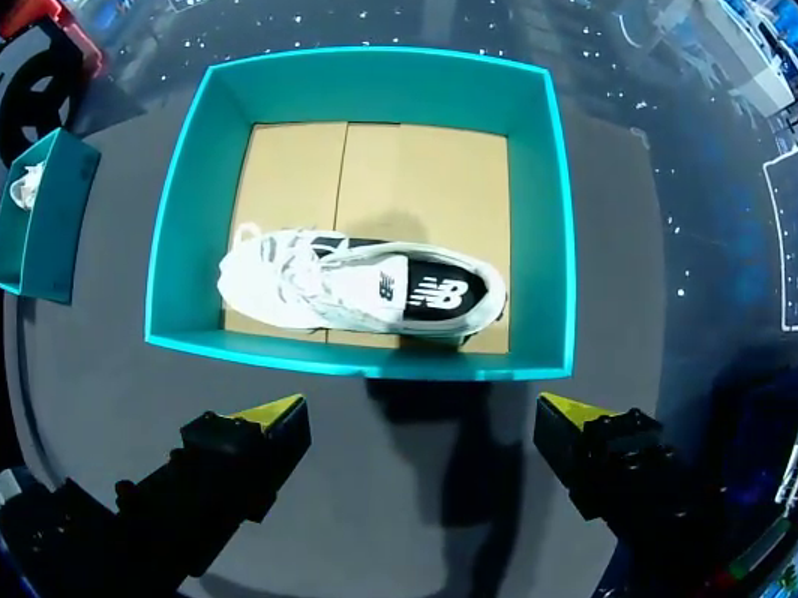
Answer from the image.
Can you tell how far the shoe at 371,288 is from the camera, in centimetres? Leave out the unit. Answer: 26
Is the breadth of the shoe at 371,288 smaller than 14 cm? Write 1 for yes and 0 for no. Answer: 1
